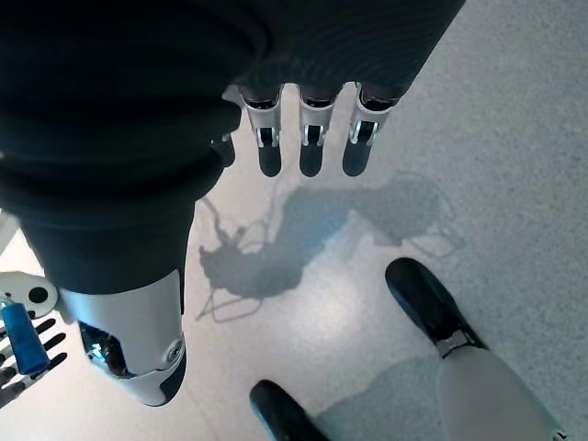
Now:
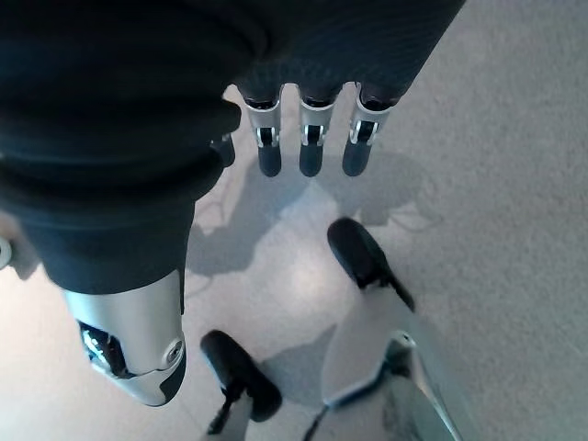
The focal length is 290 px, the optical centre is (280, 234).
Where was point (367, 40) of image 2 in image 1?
on the gripper
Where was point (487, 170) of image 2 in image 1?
[562, 204]
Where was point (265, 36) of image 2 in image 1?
on the gripper
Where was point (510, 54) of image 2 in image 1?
[573, 84]
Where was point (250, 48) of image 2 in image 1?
on the gripper
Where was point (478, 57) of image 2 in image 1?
[538, 88]
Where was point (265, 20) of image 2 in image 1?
on the gripper
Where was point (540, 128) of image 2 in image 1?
out of view
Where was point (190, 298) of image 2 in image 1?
[237, 343]
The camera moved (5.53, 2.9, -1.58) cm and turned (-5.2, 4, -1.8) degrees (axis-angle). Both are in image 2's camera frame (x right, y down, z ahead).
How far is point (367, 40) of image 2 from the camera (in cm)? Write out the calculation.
In image 1: it moves with the camera, so can't triangulate
Depth ≈ 7.6 cm
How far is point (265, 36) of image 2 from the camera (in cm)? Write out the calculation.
In image 1: it moves with the camera, so can't triangulate
Depth ≈ 6.8 cm
